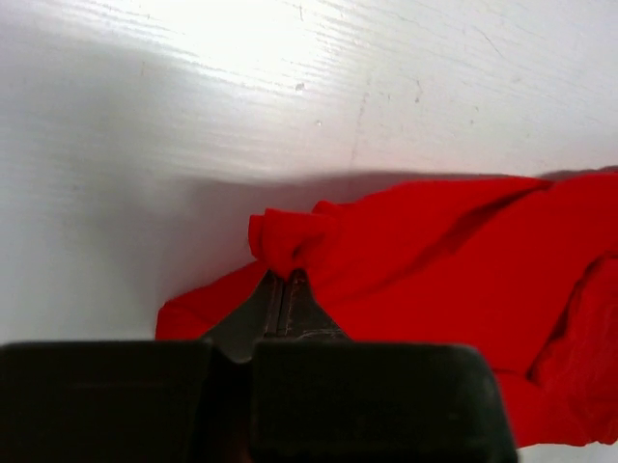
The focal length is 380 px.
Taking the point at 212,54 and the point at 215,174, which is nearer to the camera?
the point at 212,54

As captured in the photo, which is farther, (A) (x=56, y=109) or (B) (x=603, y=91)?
(B) (x=603, y=91)

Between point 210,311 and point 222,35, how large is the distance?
0.427ft

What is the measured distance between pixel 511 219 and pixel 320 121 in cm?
16.5

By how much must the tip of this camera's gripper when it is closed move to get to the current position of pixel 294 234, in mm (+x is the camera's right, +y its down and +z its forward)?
(3, -17, -11)

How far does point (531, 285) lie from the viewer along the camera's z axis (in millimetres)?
315

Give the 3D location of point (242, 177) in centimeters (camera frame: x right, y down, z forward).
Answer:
(-2.9, -2.9, 18.7)

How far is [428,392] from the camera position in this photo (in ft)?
0.105

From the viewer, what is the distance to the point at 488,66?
0.211 meters

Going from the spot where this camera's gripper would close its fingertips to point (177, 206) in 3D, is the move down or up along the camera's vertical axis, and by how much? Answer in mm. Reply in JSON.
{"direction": "up", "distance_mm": 30}

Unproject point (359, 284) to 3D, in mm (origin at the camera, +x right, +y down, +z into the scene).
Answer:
(37, 31, 240)

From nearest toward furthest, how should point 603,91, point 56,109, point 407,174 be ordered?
point 56,109, point 407,174, point 603,91

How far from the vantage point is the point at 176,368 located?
3.5cm

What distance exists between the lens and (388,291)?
25.4 cm

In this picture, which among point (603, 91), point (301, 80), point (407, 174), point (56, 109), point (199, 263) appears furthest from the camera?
point (603, 91)

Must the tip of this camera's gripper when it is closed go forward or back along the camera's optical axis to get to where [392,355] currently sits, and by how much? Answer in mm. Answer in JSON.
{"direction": "back", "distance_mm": 115}

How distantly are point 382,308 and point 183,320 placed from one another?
13.2cm

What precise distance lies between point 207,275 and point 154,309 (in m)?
0.032

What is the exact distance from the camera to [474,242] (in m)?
0.263

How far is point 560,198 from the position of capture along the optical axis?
268 millimetres

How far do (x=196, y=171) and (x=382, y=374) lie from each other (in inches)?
6.32

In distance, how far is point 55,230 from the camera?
166mm

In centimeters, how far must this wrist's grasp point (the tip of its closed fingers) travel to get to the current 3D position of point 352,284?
9.6

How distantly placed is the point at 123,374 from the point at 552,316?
1.334 feet

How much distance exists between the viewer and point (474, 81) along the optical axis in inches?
8.35

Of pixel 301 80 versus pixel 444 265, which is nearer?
pixel 301 80

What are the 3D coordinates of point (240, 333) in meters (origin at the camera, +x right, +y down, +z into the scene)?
(-0.013, 0.022, 0.084)
